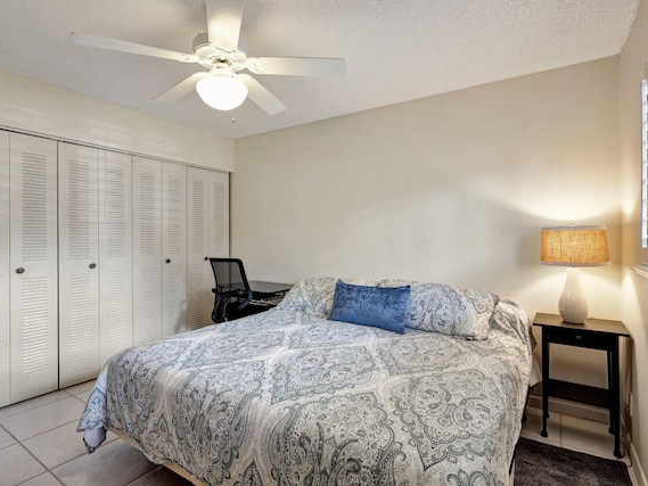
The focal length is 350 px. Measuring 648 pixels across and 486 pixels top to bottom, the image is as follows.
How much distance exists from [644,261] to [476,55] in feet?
5.06

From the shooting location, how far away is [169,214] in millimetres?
3682

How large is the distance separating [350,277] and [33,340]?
264 centimetres

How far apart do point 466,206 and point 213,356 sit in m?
2.17

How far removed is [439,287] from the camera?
2.51m

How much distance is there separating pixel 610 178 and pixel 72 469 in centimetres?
368

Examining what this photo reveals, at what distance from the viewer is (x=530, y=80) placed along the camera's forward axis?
8.48 ft

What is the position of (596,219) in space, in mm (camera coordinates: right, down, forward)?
(1824, -161, 2380)

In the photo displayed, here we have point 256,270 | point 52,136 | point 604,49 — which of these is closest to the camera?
point 604,49

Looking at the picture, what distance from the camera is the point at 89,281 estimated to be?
305 centimetres

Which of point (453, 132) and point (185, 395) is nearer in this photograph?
point (185, 395)

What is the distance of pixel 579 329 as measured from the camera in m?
2.13

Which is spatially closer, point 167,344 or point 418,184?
point 167,344

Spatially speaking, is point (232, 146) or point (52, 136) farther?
point (232, 146)

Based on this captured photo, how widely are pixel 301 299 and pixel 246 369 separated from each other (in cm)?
135

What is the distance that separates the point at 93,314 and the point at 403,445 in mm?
3040

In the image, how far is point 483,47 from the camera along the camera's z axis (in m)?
2.21

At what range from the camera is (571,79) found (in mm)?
2450

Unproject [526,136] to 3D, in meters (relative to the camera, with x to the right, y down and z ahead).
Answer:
(1.48, -0.78, 2.60)

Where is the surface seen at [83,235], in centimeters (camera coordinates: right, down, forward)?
(-206, -7, 301)

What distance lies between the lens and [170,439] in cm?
156

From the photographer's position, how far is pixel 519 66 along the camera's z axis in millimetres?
2462

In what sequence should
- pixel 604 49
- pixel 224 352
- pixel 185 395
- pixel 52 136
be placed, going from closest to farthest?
pixel 185 395, pixel 224 352, pixel 604 49, pixel 52 136
